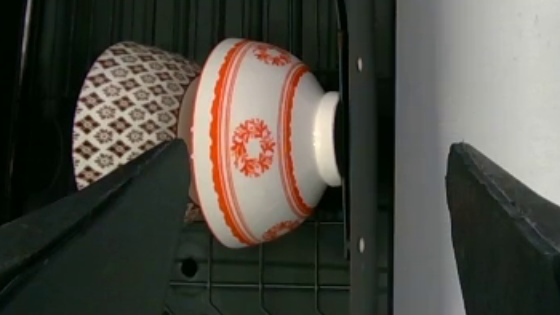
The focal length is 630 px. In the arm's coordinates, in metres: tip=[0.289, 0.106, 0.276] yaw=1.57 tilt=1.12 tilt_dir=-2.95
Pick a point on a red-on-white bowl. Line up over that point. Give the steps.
Red-on-white bowl: pixel (264, 160)
Spot straight below the gripper: (488, 191)
Offset right in the picture ~ -0.082 m
Offset up in the picture ~ 0.011 m
Picture right, in the arm's axes = (cos(yaw), sin(yaw)) = (cos(1.57), sin(1.57)) = (0.001, 1.000)
Picture up, in the arm's axes = (-sin(yaw), cos(yaw)) = (-1.000, 0.001)
Move = offset right * picture right + offset up * picture up = -0.082 * (0.001, 1.000) + 0.011 * (-1.000, 0.001) = (-0.011, -0.082) m
Target = tip + move = (0.289, 0.106) + (-0.011, -0.082) = (0.278, 0.024) m
Distance to move = sqrt((-0.011)**2 + (-0.082)**2) = 0.083 m
Lined up already (within 0.02 m)? 0.083 >= 0.02, so no
